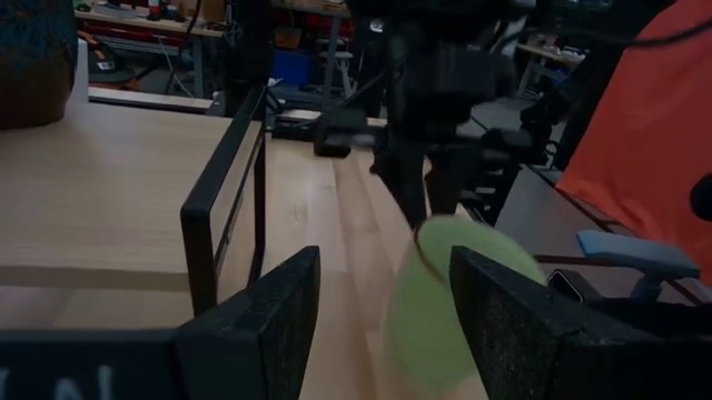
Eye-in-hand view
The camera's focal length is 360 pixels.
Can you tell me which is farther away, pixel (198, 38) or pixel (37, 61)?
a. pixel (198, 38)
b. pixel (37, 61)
a
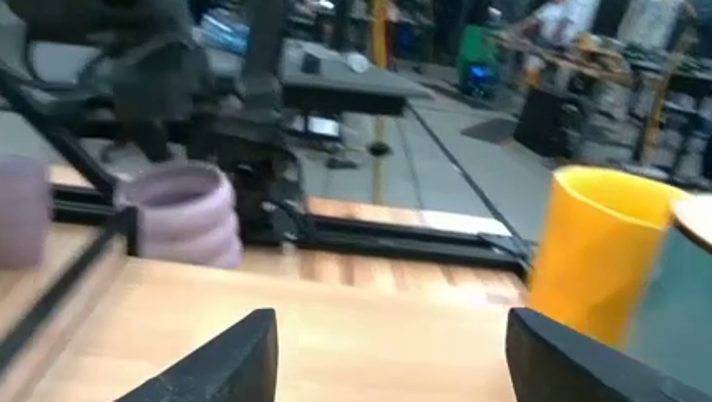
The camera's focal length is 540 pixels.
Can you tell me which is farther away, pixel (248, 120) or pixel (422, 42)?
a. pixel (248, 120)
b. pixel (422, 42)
b
